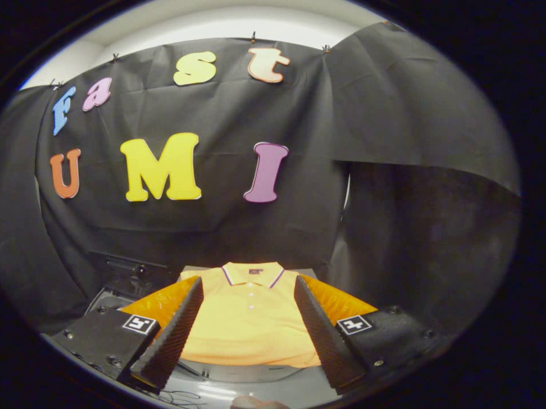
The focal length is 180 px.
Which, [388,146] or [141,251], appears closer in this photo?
[388,146]

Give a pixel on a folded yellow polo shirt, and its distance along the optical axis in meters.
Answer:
[250, 318], 0.282 meters

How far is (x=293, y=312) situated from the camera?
29.9 cm

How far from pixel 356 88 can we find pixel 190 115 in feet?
2.24

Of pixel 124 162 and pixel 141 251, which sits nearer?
pixel 124 162

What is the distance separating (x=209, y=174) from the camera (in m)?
0.71

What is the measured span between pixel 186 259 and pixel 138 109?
0.86 metres

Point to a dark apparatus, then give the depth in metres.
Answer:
[127,273], 0.417 metres

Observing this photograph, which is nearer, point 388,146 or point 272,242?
point 388,146

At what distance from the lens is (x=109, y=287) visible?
429 millimetres

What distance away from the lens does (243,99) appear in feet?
2.09

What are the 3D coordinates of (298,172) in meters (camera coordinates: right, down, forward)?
(0.112, -0.157, 0.787)

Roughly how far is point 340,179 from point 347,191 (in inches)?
2.51

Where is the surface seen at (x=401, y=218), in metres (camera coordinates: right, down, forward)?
(0.428, 0.050, 0.493)

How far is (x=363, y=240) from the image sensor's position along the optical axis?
2.146ft

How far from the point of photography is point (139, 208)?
670 mm

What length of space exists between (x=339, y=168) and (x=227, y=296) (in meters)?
0.67

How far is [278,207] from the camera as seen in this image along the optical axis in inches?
32.83

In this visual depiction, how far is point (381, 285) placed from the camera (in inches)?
21.07
